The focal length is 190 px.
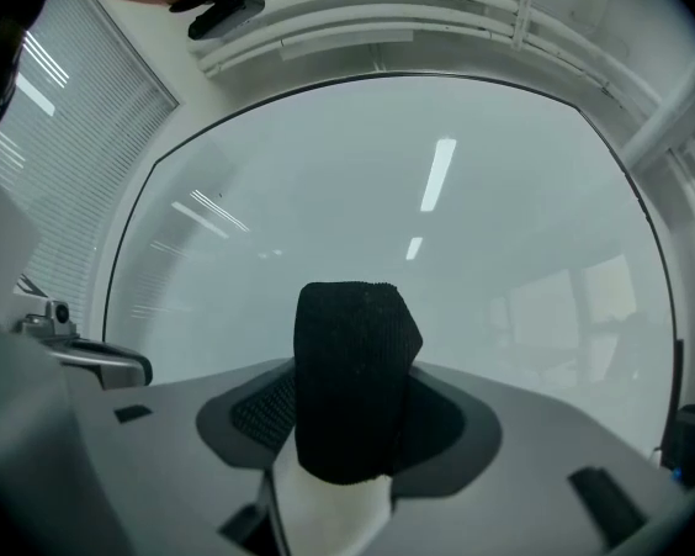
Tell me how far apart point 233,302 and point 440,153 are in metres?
0.283

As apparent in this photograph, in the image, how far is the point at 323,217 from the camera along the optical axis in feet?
0.590

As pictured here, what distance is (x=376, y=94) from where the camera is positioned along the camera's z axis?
225 millimetres

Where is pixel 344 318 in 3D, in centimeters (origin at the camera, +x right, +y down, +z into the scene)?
(-0.2, 2.0, 9.2)

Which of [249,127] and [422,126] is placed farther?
[249,127]

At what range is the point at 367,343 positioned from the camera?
0.087m

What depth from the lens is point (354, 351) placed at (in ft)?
0.285

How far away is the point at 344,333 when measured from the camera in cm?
9.0

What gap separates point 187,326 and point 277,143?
280mm

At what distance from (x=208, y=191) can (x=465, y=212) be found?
13.79 inches

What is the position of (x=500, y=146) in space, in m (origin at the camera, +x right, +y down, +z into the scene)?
(0.199, -0.167, 0.166)

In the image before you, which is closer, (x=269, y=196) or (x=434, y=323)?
(x=434, y=323)

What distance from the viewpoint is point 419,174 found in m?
0.173

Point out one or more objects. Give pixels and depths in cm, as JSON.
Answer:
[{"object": "eraser", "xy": [353, 359], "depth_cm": 8.6}]

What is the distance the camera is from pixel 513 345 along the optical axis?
0.395 feet

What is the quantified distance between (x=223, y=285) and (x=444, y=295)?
0.723ft

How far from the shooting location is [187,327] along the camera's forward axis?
18.3 cm

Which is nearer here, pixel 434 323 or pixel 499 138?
pixel 434 323
